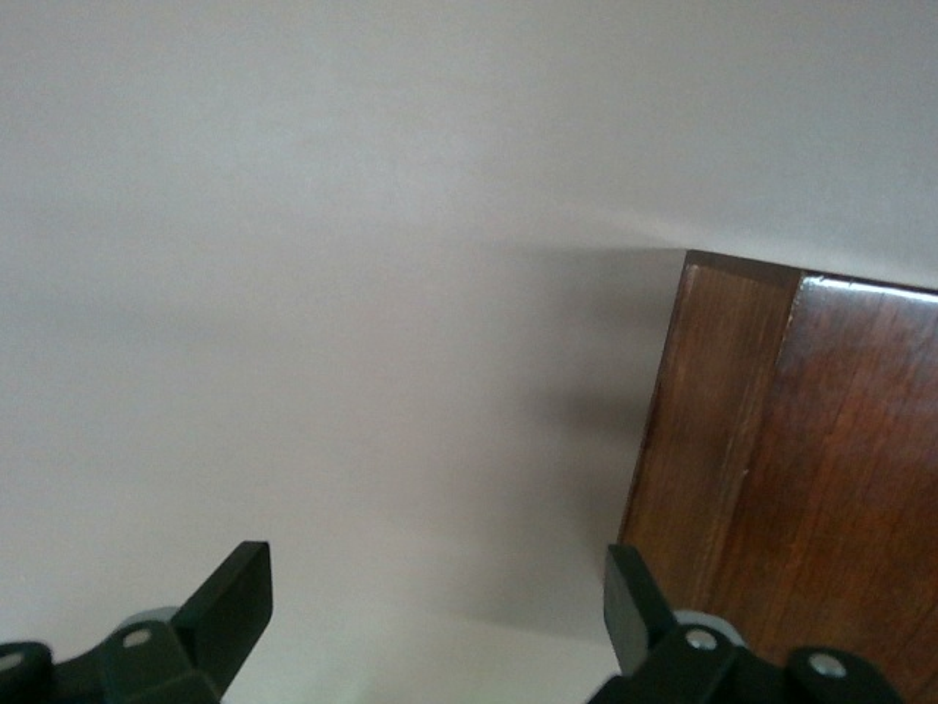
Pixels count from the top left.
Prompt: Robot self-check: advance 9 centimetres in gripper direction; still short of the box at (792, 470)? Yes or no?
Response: Yes.

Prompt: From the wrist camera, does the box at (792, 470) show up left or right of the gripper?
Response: right

